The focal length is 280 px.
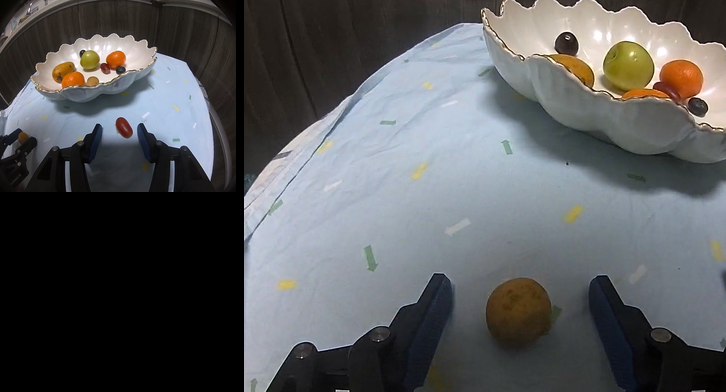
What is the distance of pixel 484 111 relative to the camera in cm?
21.7

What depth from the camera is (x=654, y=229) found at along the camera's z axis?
13.7 centimetres

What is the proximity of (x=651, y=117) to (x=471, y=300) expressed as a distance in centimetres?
12.1

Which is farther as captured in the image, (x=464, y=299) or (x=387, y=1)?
(x=387, y=1)

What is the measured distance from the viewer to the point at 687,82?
0.655 feet

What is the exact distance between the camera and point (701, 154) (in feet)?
0.431

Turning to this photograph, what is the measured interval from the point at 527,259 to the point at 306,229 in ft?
0.437

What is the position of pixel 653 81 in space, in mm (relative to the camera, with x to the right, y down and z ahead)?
(181, -131, 252)

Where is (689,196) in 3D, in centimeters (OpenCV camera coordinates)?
(13.5, -0.1, 15.2)

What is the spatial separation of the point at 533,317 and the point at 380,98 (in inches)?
9.10

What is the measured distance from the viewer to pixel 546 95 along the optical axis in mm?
149

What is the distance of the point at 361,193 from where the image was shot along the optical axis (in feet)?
0.544

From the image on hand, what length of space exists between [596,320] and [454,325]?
2.33 inches

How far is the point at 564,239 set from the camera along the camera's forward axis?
13.9cm

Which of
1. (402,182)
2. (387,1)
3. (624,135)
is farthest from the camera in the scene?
(387,1)

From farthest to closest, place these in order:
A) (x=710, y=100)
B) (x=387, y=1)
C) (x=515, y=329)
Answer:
(x=387, y=1) → (x=710, y=100) → (x=515, y=329)

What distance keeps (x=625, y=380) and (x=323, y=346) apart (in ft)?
0.412

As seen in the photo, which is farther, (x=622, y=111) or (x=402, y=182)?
(x=402, y=182)

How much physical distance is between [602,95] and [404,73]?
216mm

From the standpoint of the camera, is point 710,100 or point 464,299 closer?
point 464,299

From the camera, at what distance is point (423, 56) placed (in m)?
0.294

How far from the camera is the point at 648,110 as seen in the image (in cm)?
11.3

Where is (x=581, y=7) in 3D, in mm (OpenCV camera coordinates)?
(110, -236, 279)
